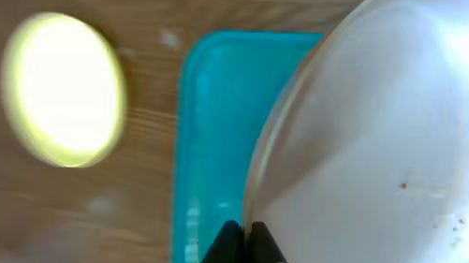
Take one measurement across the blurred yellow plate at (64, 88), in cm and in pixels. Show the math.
Physical size ≈ 18.6 cm
Edges: (63, 14), (63, 167)
Apparent size = 167 − 14 = 153 px
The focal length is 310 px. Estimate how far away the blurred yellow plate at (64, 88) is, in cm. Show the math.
Distance from the camera = focal length × physical size / apparent size = 310 × 18.6 / 153 = 37.7 cm
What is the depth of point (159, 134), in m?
0.347
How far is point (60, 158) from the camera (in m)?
0.385
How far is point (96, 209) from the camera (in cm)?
39.8
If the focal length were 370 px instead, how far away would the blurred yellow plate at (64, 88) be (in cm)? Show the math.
Distance from the camera = focal length × physical size / apparent size = 370 × 18.6 / 153 = 45.0 cm
